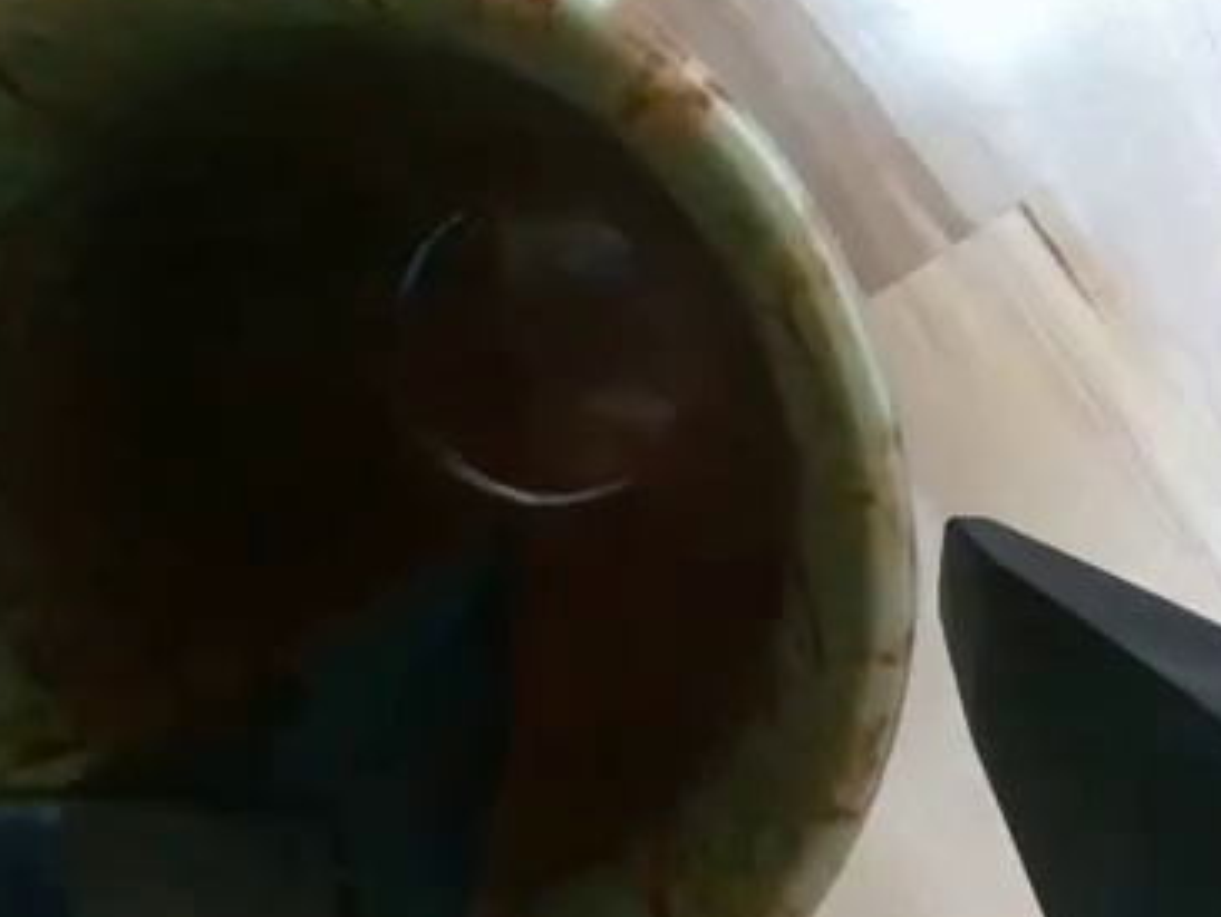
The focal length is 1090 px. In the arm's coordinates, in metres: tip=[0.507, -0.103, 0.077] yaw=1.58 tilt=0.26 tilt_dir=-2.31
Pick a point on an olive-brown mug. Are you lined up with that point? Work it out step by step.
Olive-brown mug: at (275, 366)
Spot straight below the gripper: (782, 390)
Gap right in the image: about -0.071 m
Gap up in the image: about 0.010 m
Image right, in the arm's axes = (cos(yaw), sin(yaw)) = (cos(1.58), sin(1.58)) = (-0.009, 1.000)
Image up, in the arm's axes = (-sin(yaw), cos(yaw)) = (-1.000, -0.009)
Move = gap right * image right + gap up * image up = -0.071 * (-0.009, 1.000) + 0.010 * (-1.000, -0.009) = (-0.009, -0.071) m
Target = tip + move = (0.507, -0.103) + (-0.009, -0.071) = (0.498, -0.174) m
Length of the move = sqrt((-0.009)^2 + (-0.071)^2) = 0.072 m
Lined up (within 0.02 m)? 0.072 >= 0.02, so no
